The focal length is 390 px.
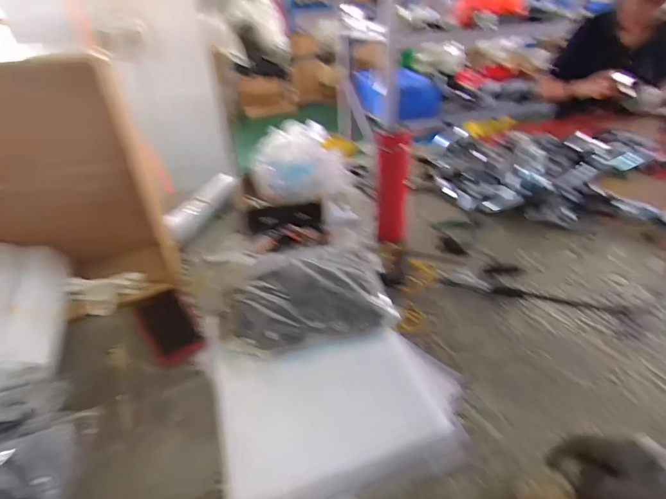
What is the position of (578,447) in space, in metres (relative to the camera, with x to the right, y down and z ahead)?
(0.219, 0.177, 0.344)

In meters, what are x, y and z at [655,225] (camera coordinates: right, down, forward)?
(0.671, -0.050, 0.804)

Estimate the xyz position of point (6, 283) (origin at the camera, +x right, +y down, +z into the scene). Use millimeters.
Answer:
(-526, 54, 620)

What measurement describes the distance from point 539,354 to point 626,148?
0.946 meters

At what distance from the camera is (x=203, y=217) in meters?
0.888

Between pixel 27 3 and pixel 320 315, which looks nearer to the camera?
pixel 320 315

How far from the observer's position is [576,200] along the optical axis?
0.866 metres

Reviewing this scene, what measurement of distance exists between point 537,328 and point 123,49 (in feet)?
4.933

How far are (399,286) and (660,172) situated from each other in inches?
37.36

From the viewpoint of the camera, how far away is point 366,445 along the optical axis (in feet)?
1.457

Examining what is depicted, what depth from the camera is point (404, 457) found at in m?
0.435

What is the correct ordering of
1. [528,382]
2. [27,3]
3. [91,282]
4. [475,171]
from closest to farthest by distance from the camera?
[528,382] < [91,282] < [475,171] < [27,3]

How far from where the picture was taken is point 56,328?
617 millimetres

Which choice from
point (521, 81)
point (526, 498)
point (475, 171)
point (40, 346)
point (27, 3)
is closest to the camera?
point (526, 498)

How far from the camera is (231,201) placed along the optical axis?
0.940m

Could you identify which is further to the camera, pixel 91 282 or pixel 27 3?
pixel 27 3

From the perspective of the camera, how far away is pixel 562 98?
1.641 meters

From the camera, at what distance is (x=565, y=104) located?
1.656 meters

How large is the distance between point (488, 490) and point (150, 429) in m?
0.399

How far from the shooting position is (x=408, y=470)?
0.424m

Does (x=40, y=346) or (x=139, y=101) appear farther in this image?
(x=139, y=101)

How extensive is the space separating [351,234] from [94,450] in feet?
1.887

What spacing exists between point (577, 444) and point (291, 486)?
0.281 m
